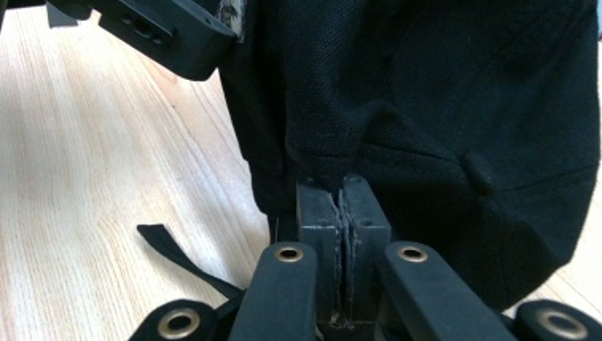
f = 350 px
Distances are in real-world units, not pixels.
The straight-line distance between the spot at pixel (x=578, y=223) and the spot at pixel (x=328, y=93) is 10 cm.
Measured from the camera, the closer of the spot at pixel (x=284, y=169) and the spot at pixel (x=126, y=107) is the spot at pixel (x=284, y=169).
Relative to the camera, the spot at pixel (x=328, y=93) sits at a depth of 9 cm.
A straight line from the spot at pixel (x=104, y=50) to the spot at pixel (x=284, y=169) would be 23 cm long.
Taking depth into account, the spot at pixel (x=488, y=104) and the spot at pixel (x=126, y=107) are 22 cm apart.
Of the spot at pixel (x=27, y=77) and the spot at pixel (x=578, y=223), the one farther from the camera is the spot at pixel (x=27, y=77).
